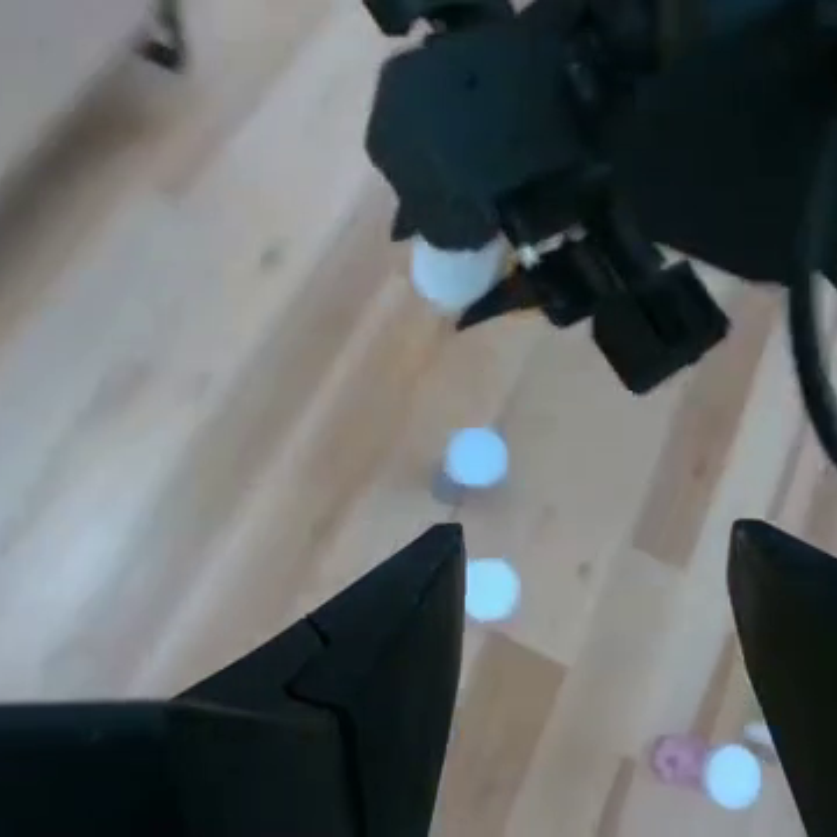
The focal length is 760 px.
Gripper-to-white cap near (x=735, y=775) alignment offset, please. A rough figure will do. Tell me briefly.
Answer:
81 mm right and 203 mm down, roughly.
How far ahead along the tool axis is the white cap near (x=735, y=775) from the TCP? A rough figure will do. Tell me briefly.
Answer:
163 mm forward.
